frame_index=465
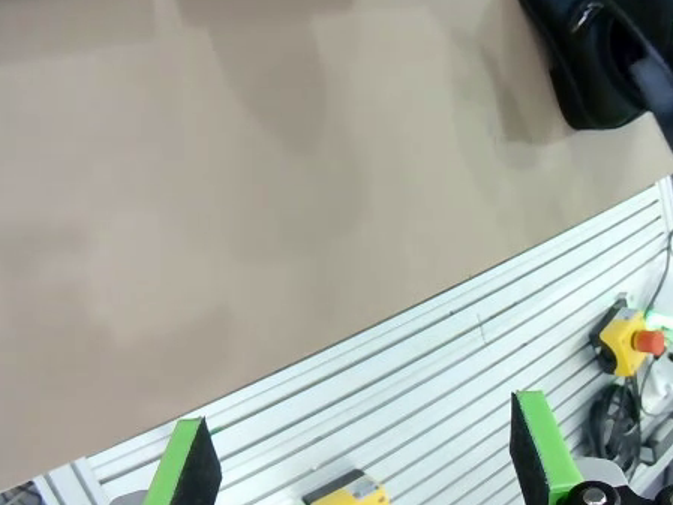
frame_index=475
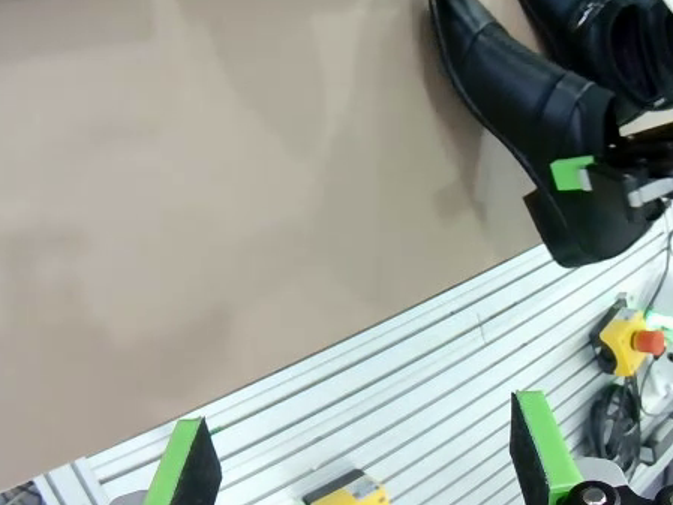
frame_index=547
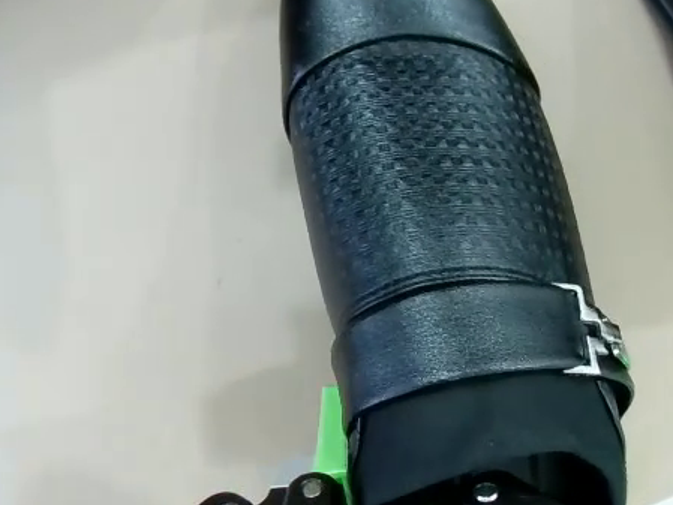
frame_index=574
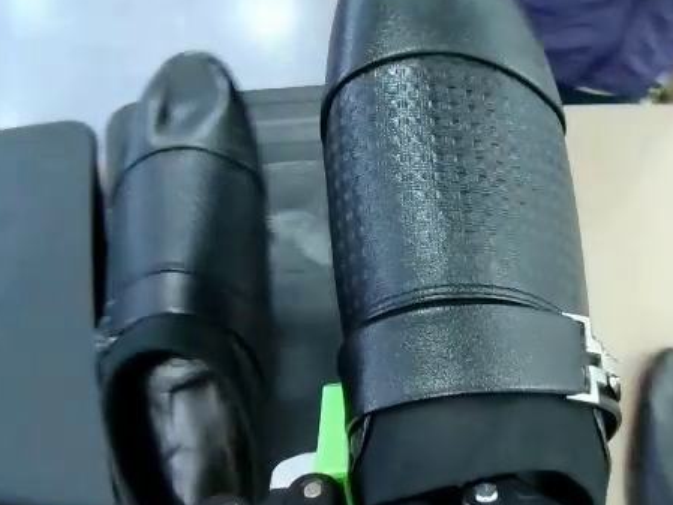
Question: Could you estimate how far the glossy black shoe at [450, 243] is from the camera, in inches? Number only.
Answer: 4.7

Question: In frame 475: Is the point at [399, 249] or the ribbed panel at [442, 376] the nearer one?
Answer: point at [399, 249]

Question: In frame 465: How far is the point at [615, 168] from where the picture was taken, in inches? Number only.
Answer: 22.5

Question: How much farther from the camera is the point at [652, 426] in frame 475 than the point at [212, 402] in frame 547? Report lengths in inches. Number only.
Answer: 25.0

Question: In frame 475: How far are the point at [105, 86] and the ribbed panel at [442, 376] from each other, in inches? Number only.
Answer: 19.2

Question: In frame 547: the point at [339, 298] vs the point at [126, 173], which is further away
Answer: point at [126, 173]

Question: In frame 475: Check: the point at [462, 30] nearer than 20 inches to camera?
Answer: yep

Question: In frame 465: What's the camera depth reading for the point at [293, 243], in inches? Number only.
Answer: 15.5

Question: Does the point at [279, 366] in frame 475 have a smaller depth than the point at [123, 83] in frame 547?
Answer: nope

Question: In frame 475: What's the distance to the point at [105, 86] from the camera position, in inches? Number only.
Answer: 13.0

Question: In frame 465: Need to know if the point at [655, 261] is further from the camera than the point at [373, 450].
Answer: yep

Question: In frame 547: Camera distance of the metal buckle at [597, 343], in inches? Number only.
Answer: 4.6

